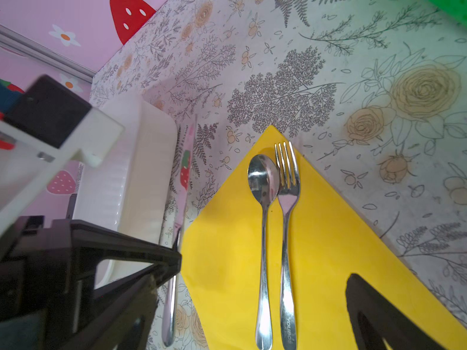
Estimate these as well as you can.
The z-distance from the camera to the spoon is 18.7 centimeters.
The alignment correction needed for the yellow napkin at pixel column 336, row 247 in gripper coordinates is 6.9 centimeters to the right and 3.2 centimeters down.
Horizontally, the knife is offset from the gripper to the left.
